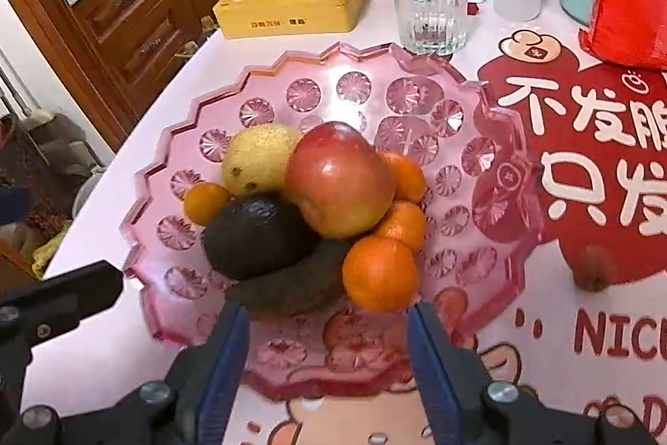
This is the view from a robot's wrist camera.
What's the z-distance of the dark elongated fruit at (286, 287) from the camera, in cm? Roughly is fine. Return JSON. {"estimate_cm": 25}
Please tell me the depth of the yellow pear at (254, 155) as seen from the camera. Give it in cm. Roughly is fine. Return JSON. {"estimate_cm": 27}
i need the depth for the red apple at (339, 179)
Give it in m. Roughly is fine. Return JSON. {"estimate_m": 0.23}
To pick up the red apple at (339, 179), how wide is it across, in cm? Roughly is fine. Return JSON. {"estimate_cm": 6}
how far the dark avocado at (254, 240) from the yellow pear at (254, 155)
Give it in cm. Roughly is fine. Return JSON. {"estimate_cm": 6}
